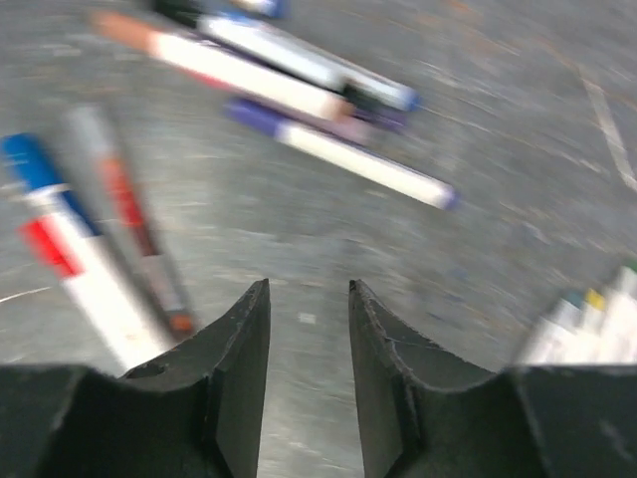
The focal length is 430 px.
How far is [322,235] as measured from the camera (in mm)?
226

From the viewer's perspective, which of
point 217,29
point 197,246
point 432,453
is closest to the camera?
point 432,453

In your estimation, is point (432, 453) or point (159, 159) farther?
point (159, 159)

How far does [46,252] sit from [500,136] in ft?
0.79

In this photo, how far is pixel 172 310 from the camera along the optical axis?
0.740 ft

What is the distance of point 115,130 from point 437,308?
0.632 feet

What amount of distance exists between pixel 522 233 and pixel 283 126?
0.14m

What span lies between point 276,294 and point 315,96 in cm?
10.2

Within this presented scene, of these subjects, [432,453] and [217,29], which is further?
[217,29]

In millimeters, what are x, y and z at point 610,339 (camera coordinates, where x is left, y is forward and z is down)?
(-151, 222, 52)

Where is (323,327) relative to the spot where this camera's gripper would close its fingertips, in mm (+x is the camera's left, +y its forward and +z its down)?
(-6, 79, 29)

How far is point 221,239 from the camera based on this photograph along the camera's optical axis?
22.5cm

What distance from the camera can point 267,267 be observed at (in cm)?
22.6

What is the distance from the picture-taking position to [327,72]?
20.6 cm

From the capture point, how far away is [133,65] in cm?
22.1

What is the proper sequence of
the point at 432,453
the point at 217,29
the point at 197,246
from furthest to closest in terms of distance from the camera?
the point at 197,246, the point at 217,29, the point at 432,453

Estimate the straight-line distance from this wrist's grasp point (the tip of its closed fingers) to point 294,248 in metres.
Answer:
0.08

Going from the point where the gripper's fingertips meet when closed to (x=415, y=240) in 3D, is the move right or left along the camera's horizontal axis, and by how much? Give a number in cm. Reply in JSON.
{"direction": "right", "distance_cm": 5.4}

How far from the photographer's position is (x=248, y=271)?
0.742 ft

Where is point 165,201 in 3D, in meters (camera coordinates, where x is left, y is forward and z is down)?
(0.080, 0.224, -0.019)

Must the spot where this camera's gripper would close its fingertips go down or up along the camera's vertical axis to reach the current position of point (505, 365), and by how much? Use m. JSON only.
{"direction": "down", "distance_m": 0.051}

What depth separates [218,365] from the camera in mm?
76

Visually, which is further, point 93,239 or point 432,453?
point 93,239

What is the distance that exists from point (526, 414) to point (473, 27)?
0.24m

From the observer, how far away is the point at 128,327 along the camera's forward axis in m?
0.21

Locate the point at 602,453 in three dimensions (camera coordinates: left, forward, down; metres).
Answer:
(-0.020, 0.031, 0.015)

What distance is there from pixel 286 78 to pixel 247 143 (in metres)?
0.04
